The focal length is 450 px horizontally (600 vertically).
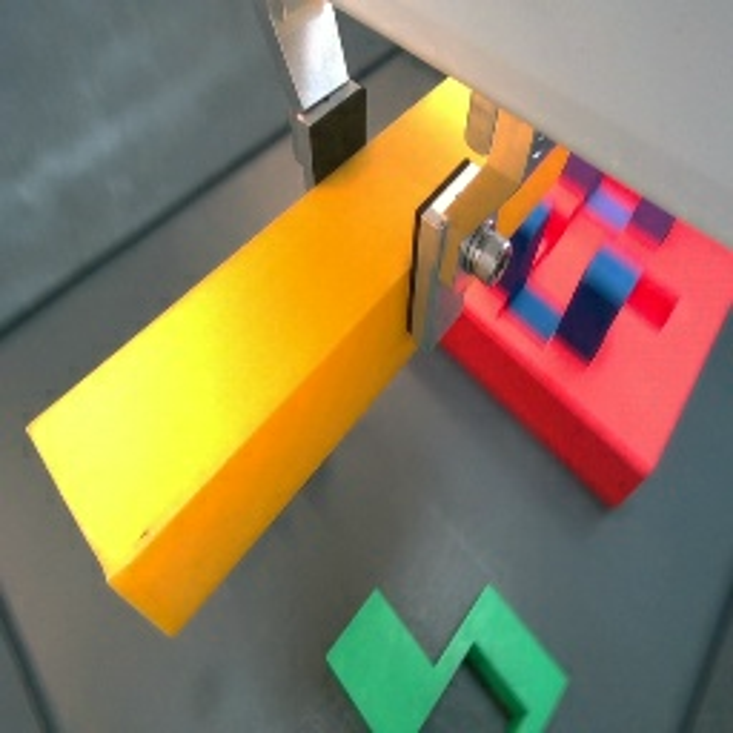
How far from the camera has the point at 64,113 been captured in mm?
418

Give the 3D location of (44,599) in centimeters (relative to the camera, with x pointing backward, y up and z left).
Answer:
(-30.9, -12.3, 21.9)

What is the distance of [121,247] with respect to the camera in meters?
0.451

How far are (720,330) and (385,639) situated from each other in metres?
0.392

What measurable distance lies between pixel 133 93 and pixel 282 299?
438 millimetres

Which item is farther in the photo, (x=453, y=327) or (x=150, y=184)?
(x=150, y=184)

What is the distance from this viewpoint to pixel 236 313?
0.367 ft

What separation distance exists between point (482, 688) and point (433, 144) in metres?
0.266

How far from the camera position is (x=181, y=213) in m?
0.473

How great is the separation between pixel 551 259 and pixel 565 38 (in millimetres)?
368

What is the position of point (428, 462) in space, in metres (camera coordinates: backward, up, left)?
(-0.360, -0.058, -0.056)

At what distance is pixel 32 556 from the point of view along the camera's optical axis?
32.1 cm

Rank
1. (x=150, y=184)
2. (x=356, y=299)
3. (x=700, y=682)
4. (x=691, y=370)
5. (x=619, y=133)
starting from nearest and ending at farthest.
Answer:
(x=619, y=133)
(x=356, y=299)
(x=700, y=682)
(x=691, y=370)
(x=150, y=184)

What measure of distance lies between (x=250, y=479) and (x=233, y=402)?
0.016m

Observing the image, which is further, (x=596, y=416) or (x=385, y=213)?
(x=596, y=416)

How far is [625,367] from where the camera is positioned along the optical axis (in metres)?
0.337

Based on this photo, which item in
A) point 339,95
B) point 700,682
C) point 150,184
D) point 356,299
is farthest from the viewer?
point 150,184

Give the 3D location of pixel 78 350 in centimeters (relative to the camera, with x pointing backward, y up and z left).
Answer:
(-39.7, 1.0, 25.0)

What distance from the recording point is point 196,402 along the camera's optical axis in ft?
0.330

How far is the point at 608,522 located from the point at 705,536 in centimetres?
7.3

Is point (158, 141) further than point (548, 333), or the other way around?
point (158, 141)

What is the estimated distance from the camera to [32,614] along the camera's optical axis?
1.001ft

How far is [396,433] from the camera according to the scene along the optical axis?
370 millimetres
